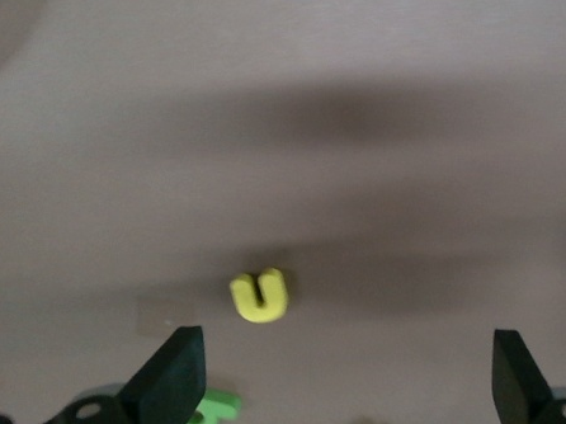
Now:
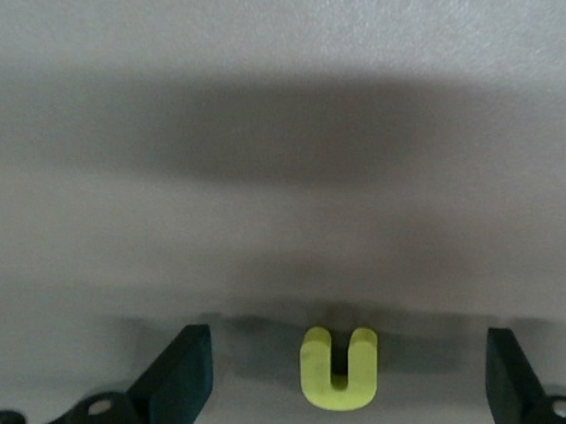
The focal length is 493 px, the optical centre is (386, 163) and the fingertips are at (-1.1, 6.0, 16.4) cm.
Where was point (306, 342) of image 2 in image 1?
[235, 282]
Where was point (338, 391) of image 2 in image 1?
[261, 309]
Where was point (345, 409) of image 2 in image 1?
[268, 320]
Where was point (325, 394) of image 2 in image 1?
[253, 312]
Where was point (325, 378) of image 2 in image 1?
[251, 302]
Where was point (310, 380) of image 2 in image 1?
[242, 305]
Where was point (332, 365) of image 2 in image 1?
[255, 293]
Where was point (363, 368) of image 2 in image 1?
[273, 292]
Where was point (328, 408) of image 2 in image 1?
[256, 321]
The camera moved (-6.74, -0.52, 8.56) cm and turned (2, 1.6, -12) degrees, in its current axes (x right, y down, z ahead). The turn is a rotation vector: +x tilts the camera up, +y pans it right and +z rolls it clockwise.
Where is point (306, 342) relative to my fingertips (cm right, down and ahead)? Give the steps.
Same point in image 1: (235, 282)
Lens distortion: small
With the camera's turn undone = (235, 282) rotated by (-2, -1.6, 12) degrees = (195, 265)
Shift in x = 195 - 306 = -111 px
Pixels from centre = 195 - 386 = -191 px
Depth = (focal length × move right - pixels from centre × move ahead) / shift = (493 × (-6.74) - (-191) × 8.56) / (-111) = (-3322.82 - (-1634.96)) / (-111) = -1687.86 / (-111) = 15.2 cm
Right of the camera = (x - centre x) × depth / focal length = (306 - 386) × 15.2 / 493 = -2.5 cm
Down from the camera = (y - centre y) × depth / focal length = (342 - 163) × 15.2 / 493 = 5.5 cm
From the fingertips = (right, down, depth) - fingertips = (-2.5, 5.5, 15.2) - (-1.1, 6.0, 16.4) = (-1.4, -0.5, -1.2) cm
Would the fingertips close on that exact spot? yes
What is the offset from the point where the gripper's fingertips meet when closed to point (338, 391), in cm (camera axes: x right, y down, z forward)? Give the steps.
Same point in image 1: (261, 309)
Lens distortion: small
With the camera's turn undone = (261, 309) rotated by (-2, -1.6, 12) degrees = (215, 298)
Shift in x = 215 - 338 = -123 px
Pixels from centre = 215 - 386 = -171 px
Depth = (focal length × move right - pixels from centre × move ahead) / shift = (493 × (-6.74) - (-171) × 8.56) / (-123) = (-3322.82 - (-1463.76)) / (-123) = -1859.06 / (-123) = 15.1 cm
Right of the camera = (x - centre x) × depth / focal length = (338 - 386) × 15.1 / 493 = -1.5 cm
Down from the camera = (y - centre y) × depth / focal length = (391 - 163) × 15.1 / 493 = 7.0 cm
From the fingertips = (right, down, depth) - fingertips = (-1.5, 7.0, 15.1) - (-1.1, 6.0, 16.4) = (-0.4, 1.0, -1.3) cm
Would the fingertips close on that exact spot? yes
